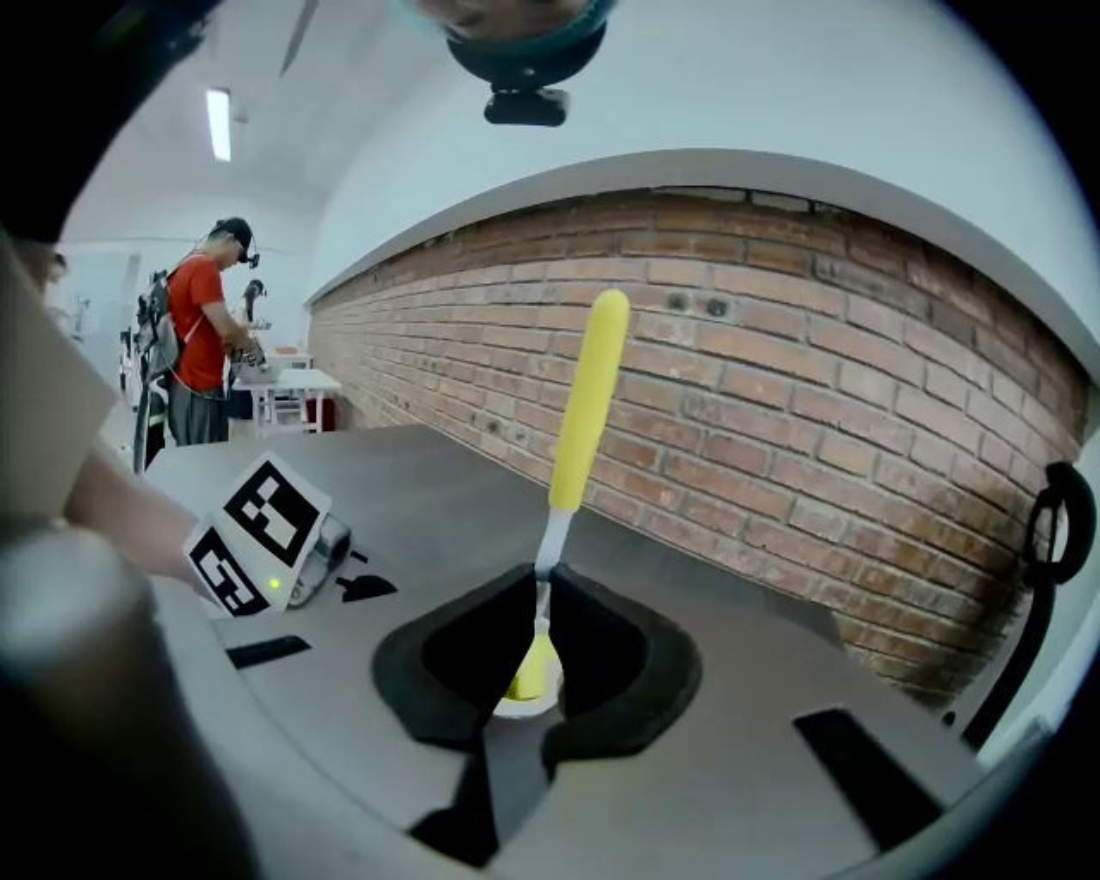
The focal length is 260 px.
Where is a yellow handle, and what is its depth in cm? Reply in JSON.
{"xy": [605, 334], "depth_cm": 9.2}
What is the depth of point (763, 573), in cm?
35.2
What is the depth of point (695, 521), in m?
0.42
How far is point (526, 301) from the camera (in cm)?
59.5
